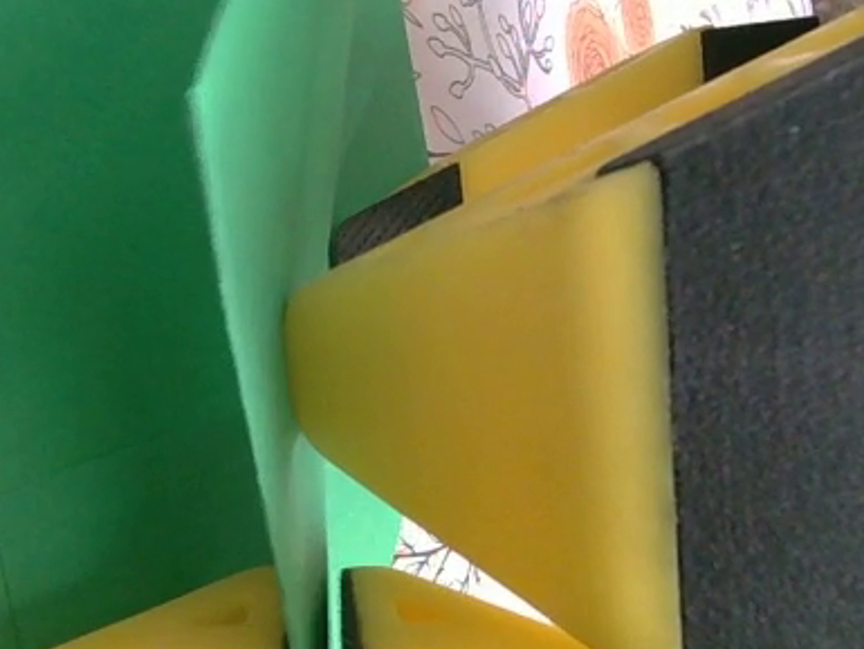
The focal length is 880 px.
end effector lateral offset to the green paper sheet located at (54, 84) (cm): 3 left
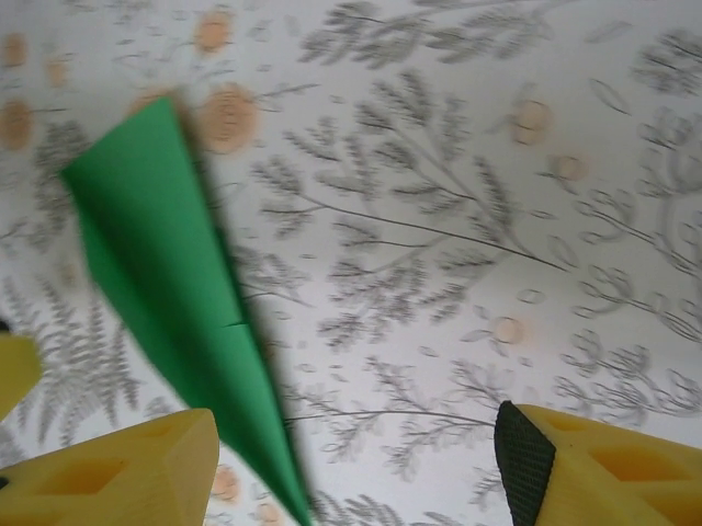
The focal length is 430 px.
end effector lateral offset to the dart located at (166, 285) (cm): 8 left
